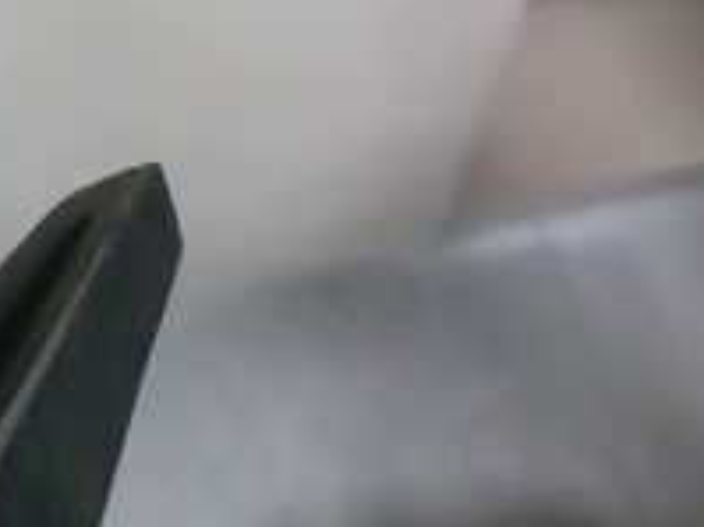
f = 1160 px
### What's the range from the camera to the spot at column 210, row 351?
82.3 cm

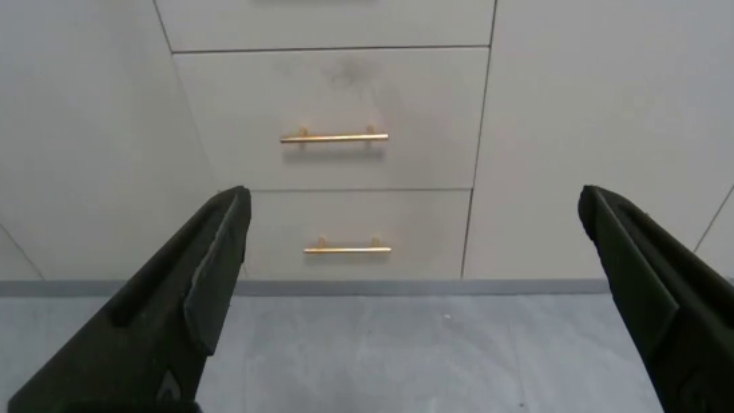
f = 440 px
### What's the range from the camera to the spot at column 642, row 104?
57.1 cm

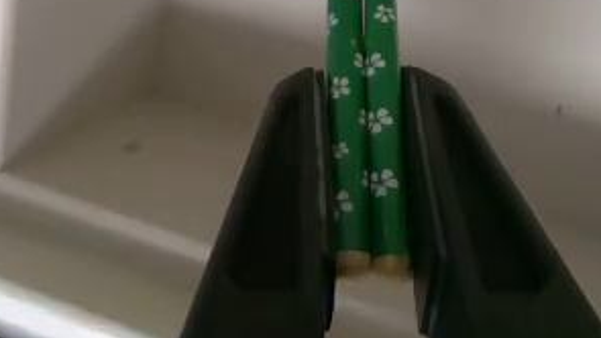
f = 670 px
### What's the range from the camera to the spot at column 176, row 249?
24.9 cm

